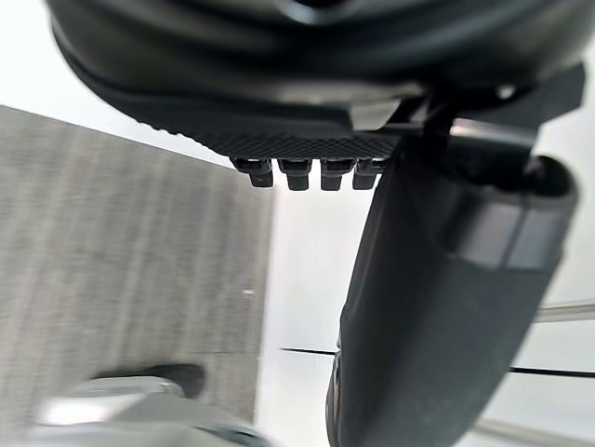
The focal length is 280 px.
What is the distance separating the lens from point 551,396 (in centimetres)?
16.4

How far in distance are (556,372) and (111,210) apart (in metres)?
0.676

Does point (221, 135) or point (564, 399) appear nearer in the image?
point (221, 135)

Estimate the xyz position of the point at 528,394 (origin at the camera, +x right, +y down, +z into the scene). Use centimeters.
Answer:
(13.8, 9.9, 17.5)

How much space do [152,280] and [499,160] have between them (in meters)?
0.615

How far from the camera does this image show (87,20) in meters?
0.040

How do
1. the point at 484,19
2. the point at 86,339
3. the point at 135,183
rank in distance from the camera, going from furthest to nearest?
the point at 135,183 → the point at 86,339 → the point at 484,19

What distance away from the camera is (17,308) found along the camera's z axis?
0.448 metres

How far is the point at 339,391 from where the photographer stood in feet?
0.235

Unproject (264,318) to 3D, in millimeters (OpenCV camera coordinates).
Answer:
(-105, 184, 627)

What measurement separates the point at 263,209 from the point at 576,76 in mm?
680

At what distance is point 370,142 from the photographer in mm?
62

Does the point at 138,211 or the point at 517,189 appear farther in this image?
the point at 138,211

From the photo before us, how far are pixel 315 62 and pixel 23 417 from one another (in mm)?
657

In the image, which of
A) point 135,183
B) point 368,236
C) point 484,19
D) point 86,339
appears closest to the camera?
point 484,19

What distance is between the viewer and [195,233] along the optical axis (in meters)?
0.609

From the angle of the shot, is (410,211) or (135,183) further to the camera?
(135,183)

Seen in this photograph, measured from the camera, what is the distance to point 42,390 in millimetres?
434

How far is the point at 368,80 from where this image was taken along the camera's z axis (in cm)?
4.4

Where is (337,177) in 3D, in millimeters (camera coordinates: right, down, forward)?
(11, -26, 118)

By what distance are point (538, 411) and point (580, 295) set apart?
7.5 cm

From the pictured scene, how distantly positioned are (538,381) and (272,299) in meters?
0.502

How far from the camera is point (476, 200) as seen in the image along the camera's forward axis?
1.55 inches
